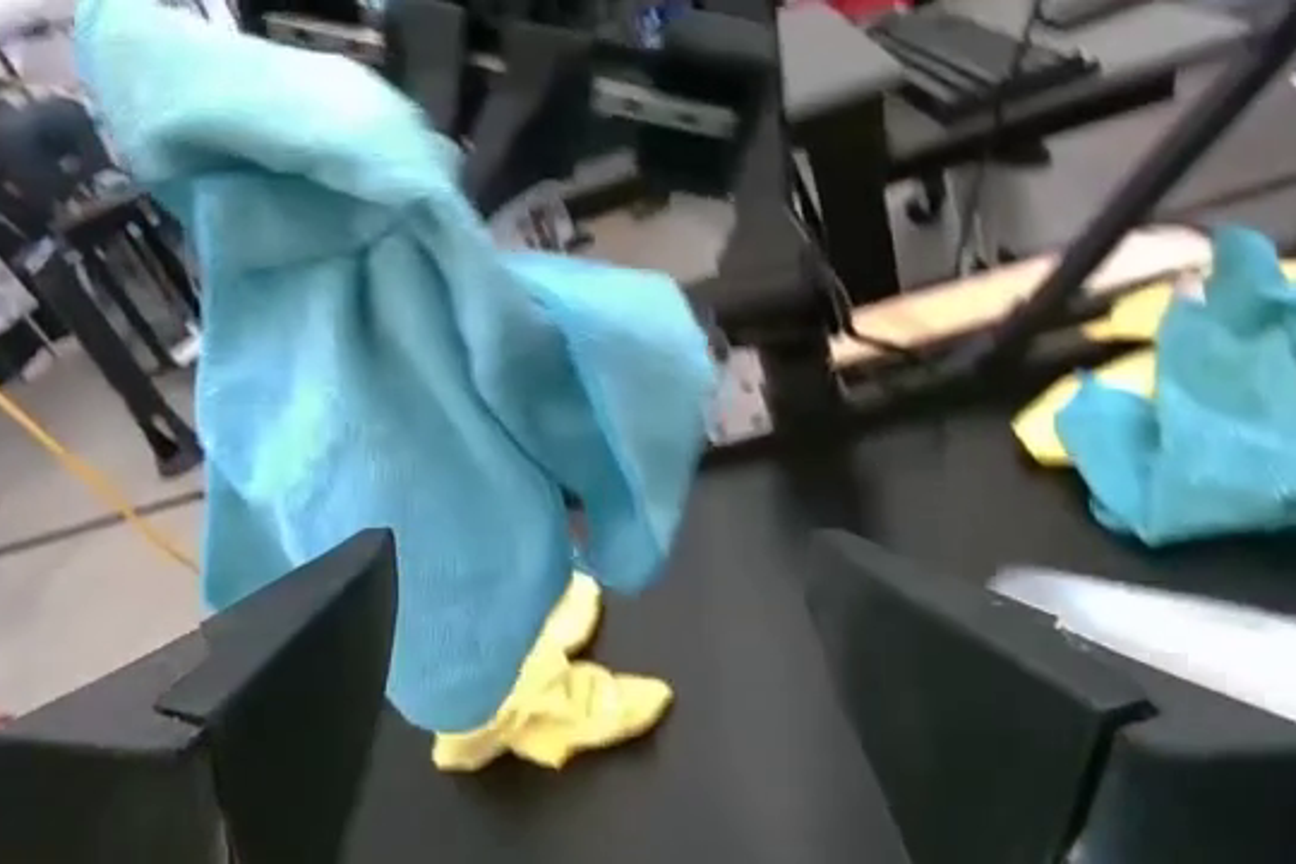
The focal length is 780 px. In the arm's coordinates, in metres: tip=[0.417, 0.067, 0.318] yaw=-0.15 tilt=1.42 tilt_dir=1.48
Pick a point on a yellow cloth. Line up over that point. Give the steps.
Yellow cloth: pixel (574, 709)
Going straight down, the gripper lands: below the picture
Error right in the picture: about -0.103 m
Error up in the picture: about 0.245 m
Picture right, in the arm's axes = (cos(yaw), sin(yaw)) = (cos(-0.15), sin(-0.15)) = (0.989, -0.149)
Picture up, in the arm's axes = (-sin(yaw), cos(yaw)) = (0.149, 0.989)
Move = error right * picture right + error up * picture up = -0.103 * (0.989, -0.149) + 0.245 * (0.149, 0.989) = (-0.065, 0.258) m
New position = tip + move = (0.417, 0.067) + (-0.065, 0.258) = (0.352, 0.325) m
Distance to move = sqrt((-0.065)^2 + 0.258^2) = 0.266 m
Already lined up (within 0.02 m)? 0.266 >= 0.02, so no
